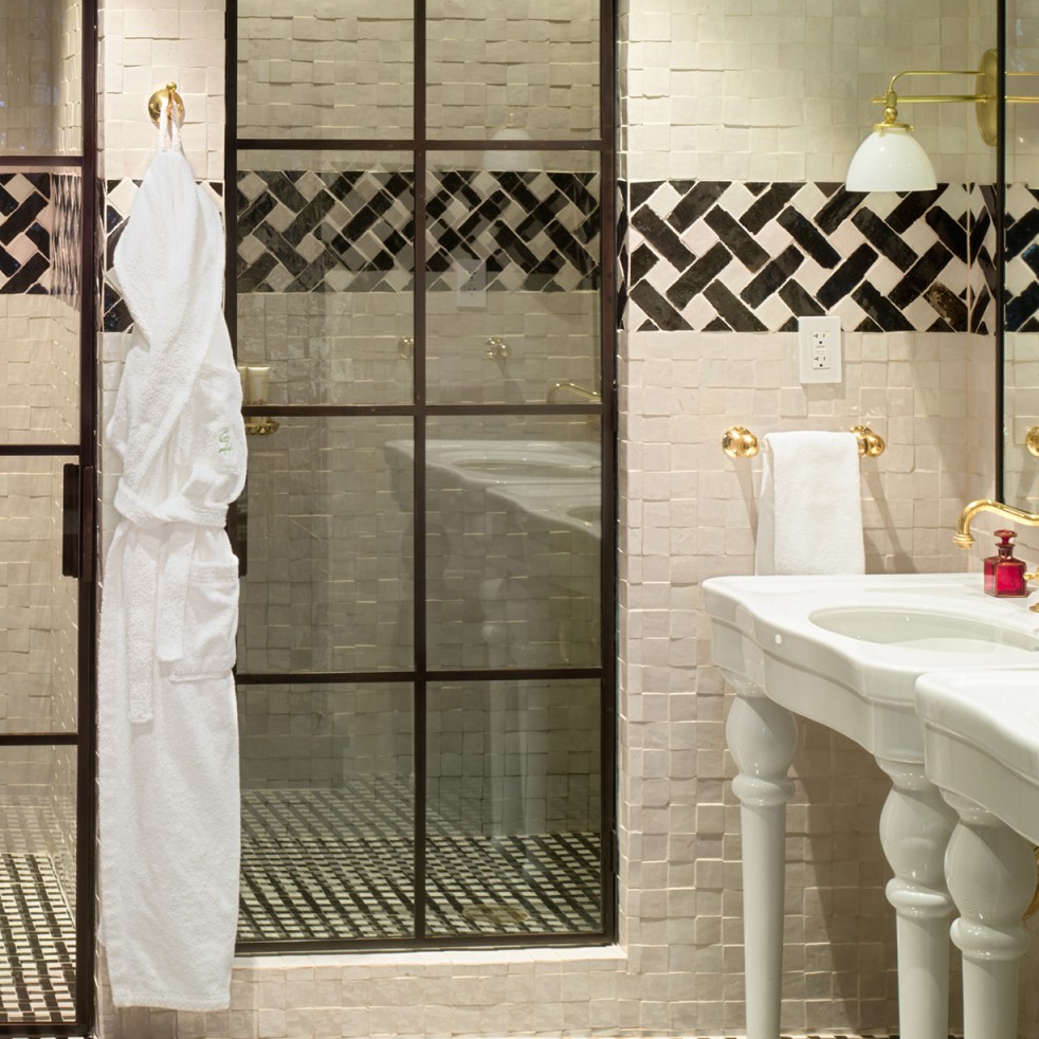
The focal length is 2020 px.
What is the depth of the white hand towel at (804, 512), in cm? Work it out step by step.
Edge pixels: (810, 430), (810, 575)
Physical span ≈ 27.6 cm
Span in pixels = 575 - 430 = 145 px
Depth = focal length × physical span / span in pixels = 2020 × 27.6 / 145 = 384.5 cm
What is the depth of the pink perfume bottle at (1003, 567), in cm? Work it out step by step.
Edge pixels: (1003, 528), (1006, 596)
Physical span ≈ 12.2 cm
Span in pixels = √((1006 - 1003)² + (596 - 528)²) = 68 px
Depth = focal length × physical span / span in pixels = 2020 × 12.2 / 68 = 362.4 cm
